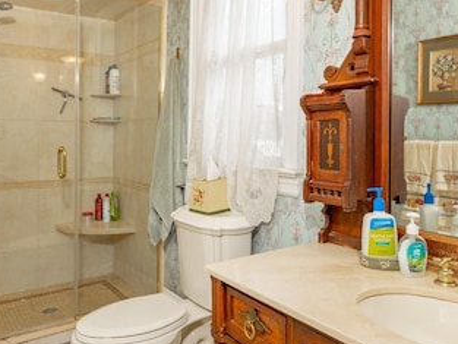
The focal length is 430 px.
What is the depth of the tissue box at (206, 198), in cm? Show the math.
Endpoints: (187, 202), (229, 202)
Physical span: about 20.3 cm
Apparent span = 229 - 187 = 42 px
Distance from the camera = focal length * physical span / apparent span = 430 * 20.3 / 42 = 207.8 cm
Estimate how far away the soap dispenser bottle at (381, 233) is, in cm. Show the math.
Endpoints: (379, 186), (379, 269)
Physical span: about 24.8 cm
Apparent span = 269 - 186 = 83 px
Distance from the camera = focal length * physical span / apparent span = 430 * 24.8 / 83 = 128.5 cm
